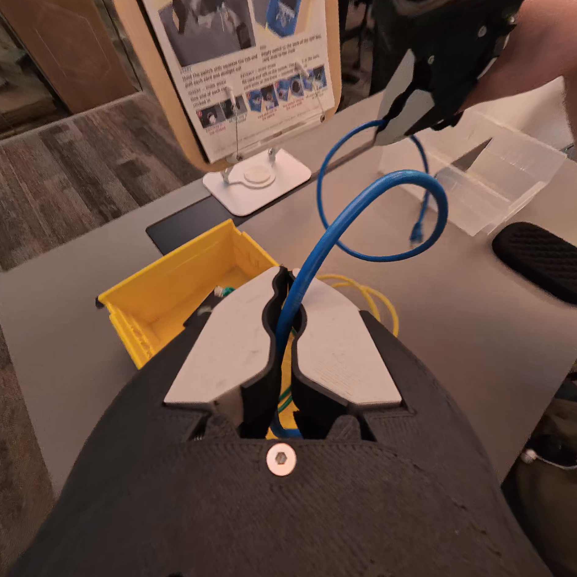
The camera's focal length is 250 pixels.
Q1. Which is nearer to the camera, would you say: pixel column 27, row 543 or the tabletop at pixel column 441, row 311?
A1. tabletop at pixel column 441, row 311

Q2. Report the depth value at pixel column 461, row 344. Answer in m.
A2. 0.407

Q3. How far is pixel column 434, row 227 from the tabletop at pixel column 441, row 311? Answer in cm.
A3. 20.0

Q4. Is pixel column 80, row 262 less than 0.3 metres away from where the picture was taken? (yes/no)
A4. No

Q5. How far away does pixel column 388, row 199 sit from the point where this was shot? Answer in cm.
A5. 56.6

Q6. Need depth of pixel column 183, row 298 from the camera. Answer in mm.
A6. 431

